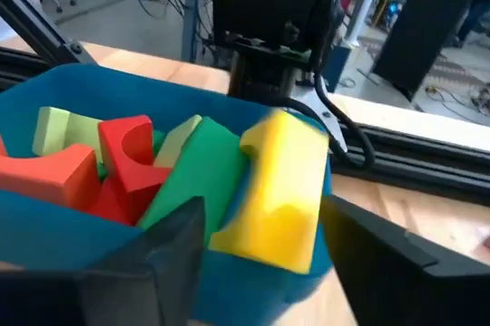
In this image, which way should the gripper move vertically to get closer to the teal tray near 24,230? Choose up or down.
[A] down
[B] up
A
Which side should the gripper move toward to decrease its distance from the teal tray near 24,230?
[A] right
[B] left
B
Across the image, toward the teal tray near 24,230, which way does the yellow block near 279,189 need to go? Left or right?
[A] right
[B] left
B
